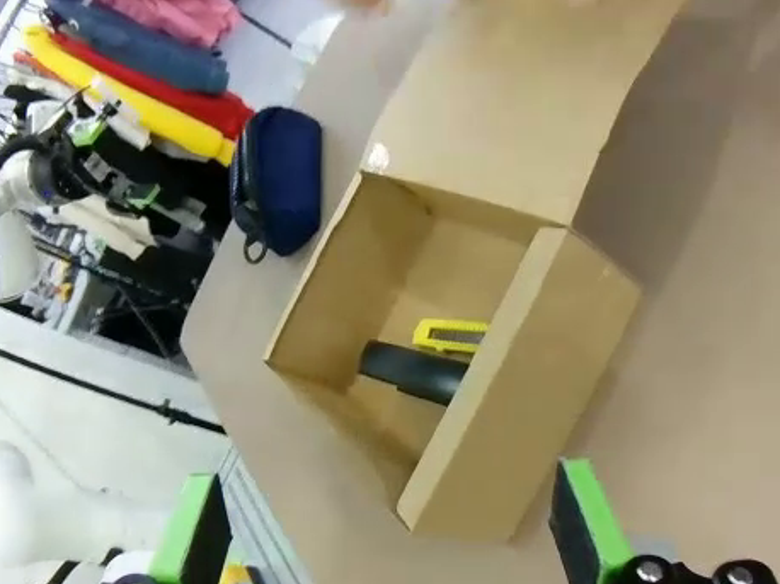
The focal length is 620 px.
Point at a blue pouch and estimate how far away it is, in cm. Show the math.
Location: (278, 154)
Opposite edges: (230, 185), (321, 185)
Apparent size = 321 - 230 = 91 px
True size: about 10.8 cm
Depth = focal length * true size / apparent size = 620 * 10.8 / 91 = 73.6 cm
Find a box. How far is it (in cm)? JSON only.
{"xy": [557, 307], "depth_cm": 31.6}
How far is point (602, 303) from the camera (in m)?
0.334
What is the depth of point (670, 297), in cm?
33.5
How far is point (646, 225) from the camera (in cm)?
36.6
